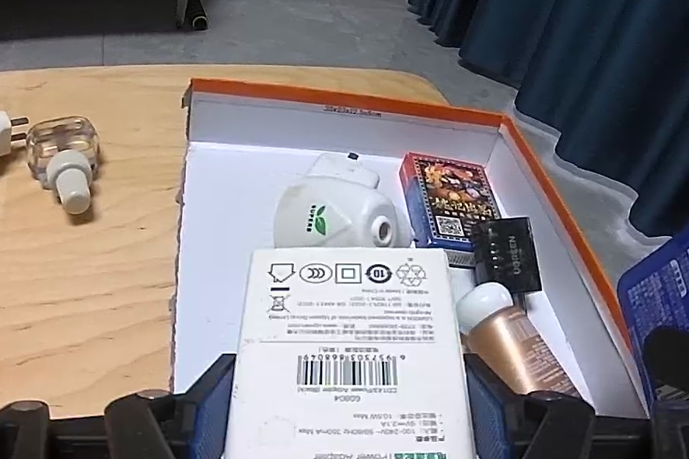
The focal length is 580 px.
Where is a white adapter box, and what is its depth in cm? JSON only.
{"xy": [351, 404], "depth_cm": 13.2}
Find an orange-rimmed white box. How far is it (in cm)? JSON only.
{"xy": [256, 137], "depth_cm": 39.1}
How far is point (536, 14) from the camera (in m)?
1.36
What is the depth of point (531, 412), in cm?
10.7
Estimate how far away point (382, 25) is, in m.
1.62
